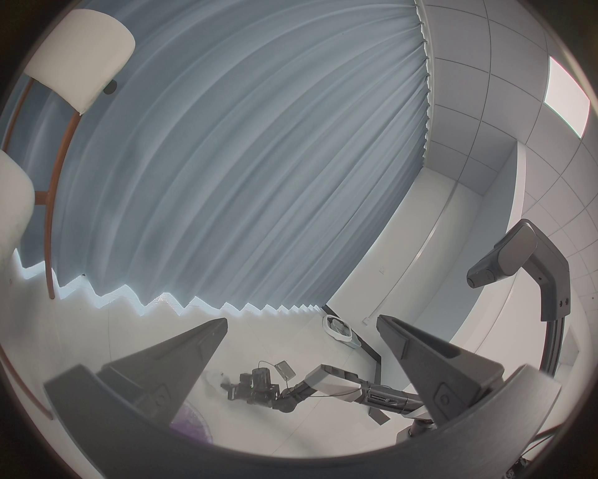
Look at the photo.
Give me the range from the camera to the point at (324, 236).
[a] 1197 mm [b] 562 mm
a
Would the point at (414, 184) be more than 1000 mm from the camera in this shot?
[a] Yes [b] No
a
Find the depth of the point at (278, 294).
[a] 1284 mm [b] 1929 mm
a
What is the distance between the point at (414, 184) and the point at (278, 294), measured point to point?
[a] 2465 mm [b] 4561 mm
a
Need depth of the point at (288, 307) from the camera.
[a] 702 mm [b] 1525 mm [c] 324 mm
b
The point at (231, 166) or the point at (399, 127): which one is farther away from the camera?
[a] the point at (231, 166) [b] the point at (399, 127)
b
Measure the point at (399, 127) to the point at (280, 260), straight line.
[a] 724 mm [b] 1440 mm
b
